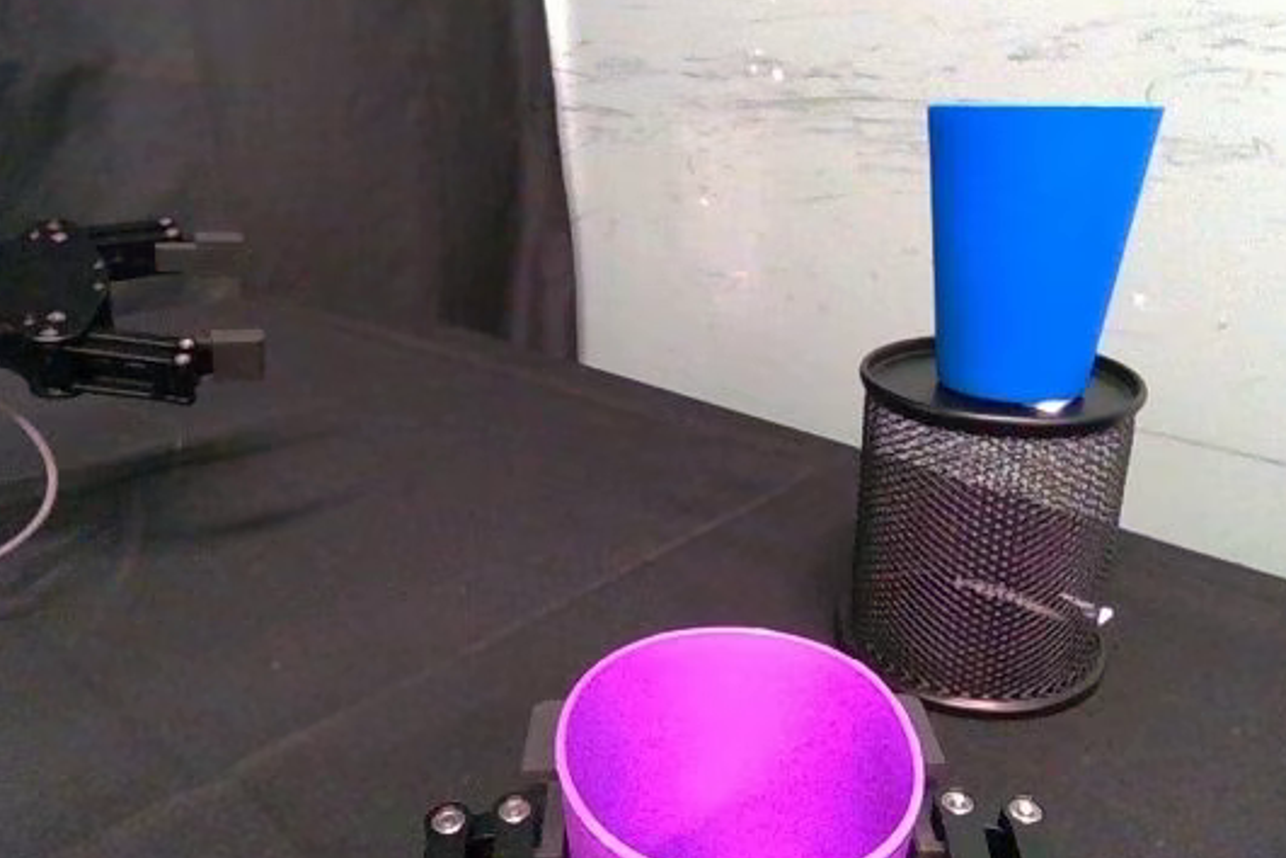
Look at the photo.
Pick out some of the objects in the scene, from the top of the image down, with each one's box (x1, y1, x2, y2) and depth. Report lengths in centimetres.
blue plastic cup: [928, 104, 1162, 405]; 25.3 cm
black mesh pencil holder: [840, 339, 1146, 715]; 27.7 cm

